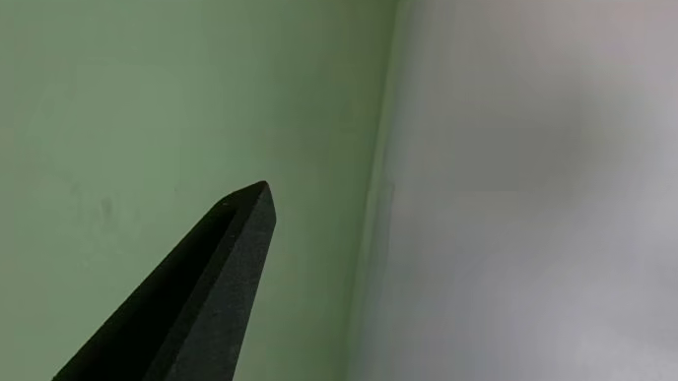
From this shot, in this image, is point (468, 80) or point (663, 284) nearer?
point (663, 284)

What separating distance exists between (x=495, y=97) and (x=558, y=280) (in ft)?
0.236

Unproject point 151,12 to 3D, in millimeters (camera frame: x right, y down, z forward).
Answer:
(-72, -70, 275)

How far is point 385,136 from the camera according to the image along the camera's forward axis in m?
0.246

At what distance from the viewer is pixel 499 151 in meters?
0.234

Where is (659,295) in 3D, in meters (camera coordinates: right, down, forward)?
(0.116, 0.038, 0.214)

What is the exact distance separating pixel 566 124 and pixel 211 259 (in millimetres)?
167

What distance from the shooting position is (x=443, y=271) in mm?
237

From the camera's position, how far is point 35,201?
28.3 centimetres

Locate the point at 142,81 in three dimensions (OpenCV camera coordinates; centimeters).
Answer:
(-7.5, -4.2, 27.4)

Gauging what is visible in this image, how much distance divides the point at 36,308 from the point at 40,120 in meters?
0.076

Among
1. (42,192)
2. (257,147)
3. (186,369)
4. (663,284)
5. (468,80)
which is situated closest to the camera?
(186,369)

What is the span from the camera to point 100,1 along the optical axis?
0.921 feet

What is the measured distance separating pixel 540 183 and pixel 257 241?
0.472 feet

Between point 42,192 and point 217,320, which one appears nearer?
point 217,320

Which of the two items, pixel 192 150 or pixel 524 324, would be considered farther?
pixel 192 150

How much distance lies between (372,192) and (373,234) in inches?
0.63

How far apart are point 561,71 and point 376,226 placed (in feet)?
0.296

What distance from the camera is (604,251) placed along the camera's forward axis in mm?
221

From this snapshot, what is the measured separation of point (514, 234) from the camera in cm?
23.0

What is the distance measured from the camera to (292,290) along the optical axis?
0.826 feet

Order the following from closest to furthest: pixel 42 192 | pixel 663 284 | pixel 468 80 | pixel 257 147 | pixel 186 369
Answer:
pixel 186 369 < pixel 663 284 < pixel 468 80 < pixel 257 147 < pixel 42 192

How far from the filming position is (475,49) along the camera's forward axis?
0.239 metres
